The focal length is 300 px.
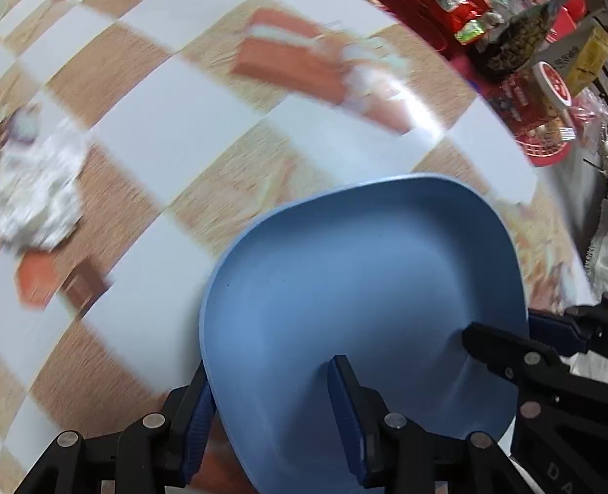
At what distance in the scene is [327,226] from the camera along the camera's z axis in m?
0.106

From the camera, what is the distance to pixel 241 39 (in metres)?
0.106

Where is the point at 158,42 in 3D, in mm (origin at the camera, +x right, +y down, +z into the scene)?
(-60, -95, 100)

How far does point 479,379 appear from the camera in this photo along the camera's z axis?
10.9 centimetres

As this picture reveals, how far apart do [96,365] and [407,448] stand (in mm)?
110

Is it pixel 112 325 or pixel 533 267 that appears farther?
pixel 533 267

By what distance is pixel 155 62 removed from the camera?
0.099 meters

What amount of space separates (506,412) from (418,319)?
0.068 meters

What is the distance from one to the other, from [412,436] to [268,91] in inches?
4.92

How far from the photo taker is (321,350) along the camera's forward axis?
10.6cm

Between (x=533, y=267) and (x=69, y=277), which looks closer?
(x=69, y=277)

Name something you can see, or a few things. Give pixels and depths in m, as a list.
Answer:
- checked counter [144,141]: 0.097 m
- plate [360,345]: 0.107 m

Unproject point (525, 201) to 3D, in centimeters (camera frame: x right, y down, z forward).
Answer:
(11.4, -2.7, 12.3)

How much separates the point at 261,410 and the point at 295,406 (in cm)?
1.3

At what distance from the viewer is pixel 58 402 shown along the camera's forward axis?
0.082 m

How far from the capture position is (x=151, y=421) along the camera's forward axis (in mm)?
66

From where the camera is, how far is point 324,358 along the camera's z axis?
0.106 m
